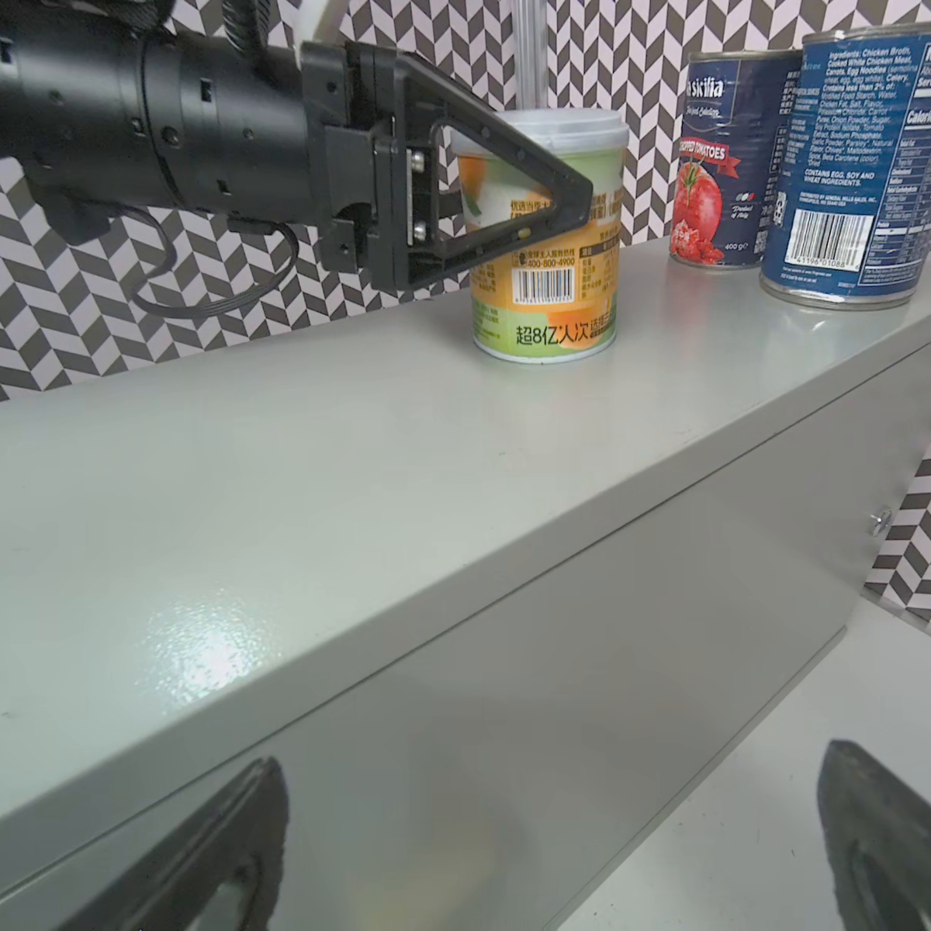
Relative to the end effector, the white lid located at (572,130) falls on the right.
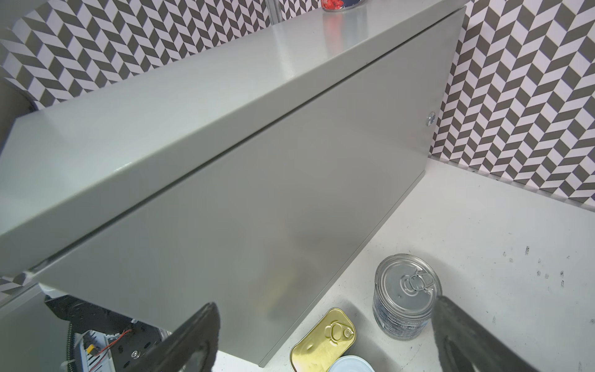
Relative to the end effector, the gold-topped SPAM tin located at (327,341) falls on the right.
